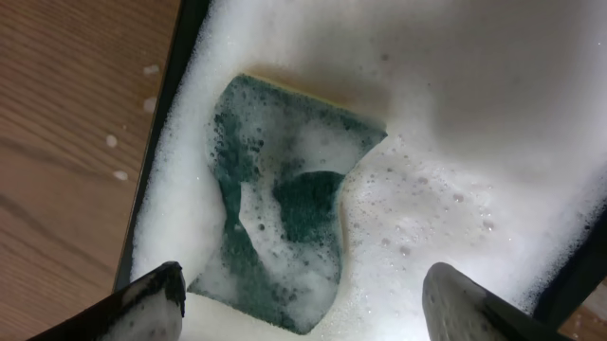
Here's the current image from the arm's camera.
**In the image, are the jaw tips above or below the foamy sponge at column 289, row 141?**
below

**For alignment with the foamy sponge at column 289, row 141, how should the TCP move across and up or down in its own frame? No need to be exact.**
left by 1 cm / up by 3 cm

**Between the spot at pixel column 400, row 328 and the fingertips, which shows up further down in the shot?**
the spot at pixel column 400, row 328

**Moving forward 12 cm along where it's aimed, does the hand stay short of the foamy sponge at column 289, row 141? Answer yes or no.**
no

